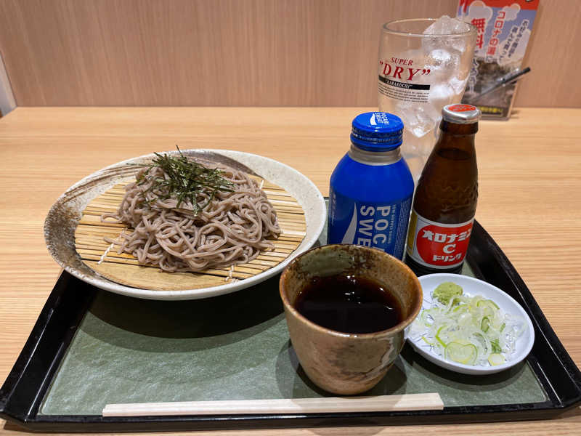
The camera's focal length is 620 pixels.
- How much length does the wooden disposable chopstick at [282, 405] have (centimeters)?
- 21.5cm
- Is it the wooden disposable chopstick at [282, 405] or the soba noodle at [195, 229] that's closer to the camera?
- the wooden disposable chopstick
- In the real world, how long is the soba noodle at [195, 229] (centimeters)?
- 14.3cm
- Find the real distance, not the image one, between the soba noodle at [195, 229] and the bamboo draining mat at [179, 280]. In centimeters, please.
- 5.1cm
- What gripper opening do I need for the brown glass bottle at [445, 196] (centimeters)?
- 4.6cm
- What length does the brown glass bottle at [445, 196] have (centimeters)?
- 12.9cm
